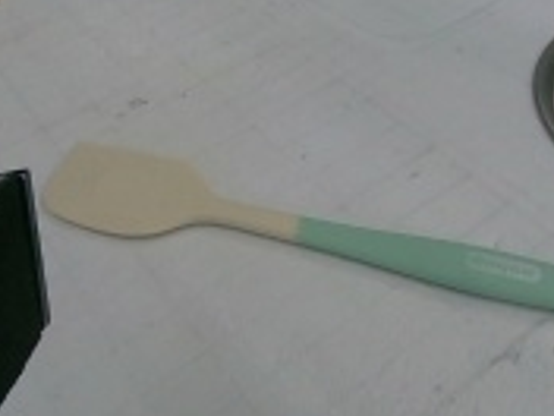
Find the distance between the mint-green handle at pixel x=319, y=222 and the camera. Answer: Roughly 0.25 meters from the viewpoint.
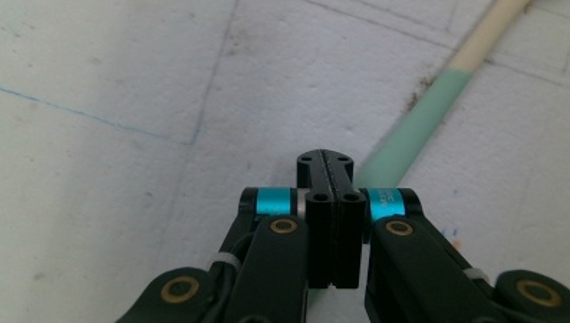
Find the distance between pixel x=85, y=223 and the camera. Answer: Roughly 0.11 meters from the viewpoint.
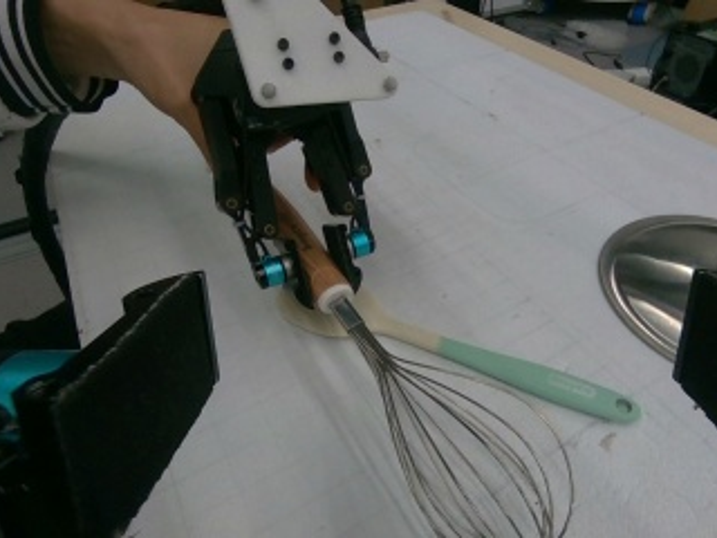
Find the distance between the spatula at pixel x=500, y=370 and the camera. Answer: Roughly 0.25 meters from the viewpoint.
